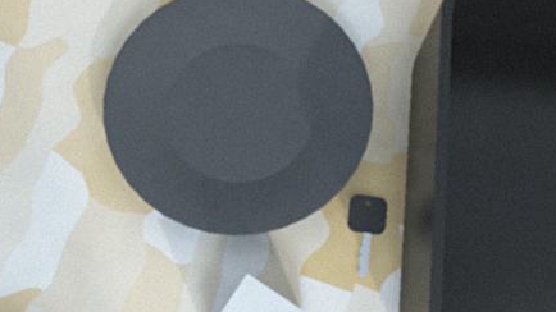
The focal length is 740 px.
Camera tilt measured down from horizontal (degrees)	73°
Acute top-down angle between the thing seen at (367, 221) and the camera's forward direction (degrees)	3°
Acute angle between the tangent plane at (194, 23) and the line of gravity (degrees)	66°
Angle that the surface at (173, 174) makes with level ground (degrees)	24°
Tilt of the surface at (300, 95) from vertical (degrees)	90°
